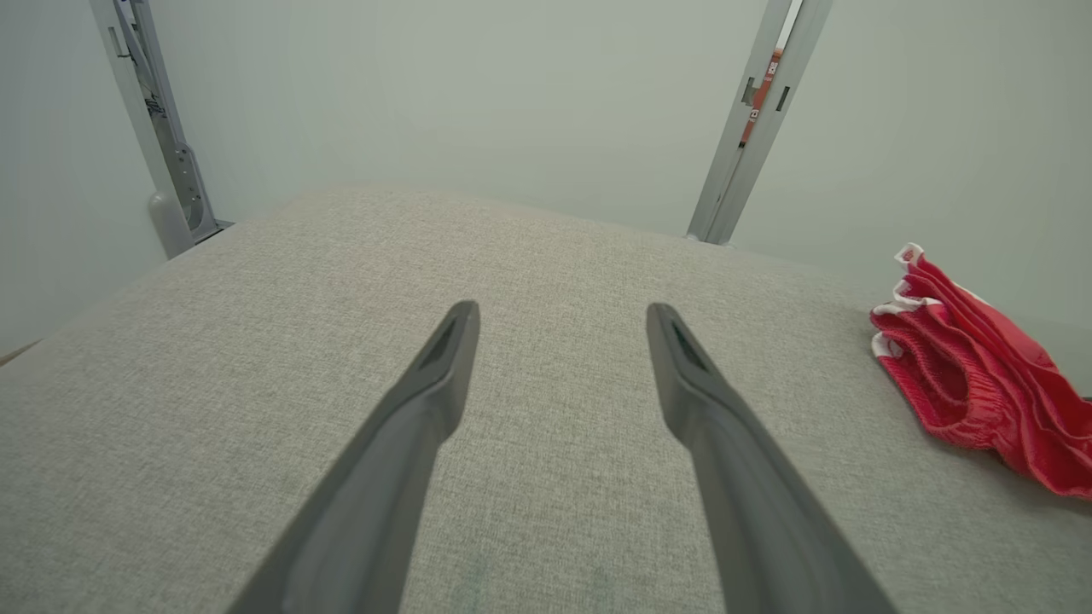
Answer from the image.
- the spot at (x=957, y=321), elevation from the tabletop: 5 cm
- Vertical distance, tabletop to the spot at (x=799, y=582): 13 cm
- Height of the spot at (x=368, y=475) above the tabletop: 12 cm
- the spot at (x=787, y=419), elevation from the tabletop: 0 cm
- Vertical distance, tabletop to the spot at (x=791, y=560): 13 cm
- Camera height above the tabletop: 18 cm
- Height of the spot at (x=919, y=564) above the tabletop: 0 cm
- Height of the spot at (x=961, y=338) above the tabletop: 4 cm
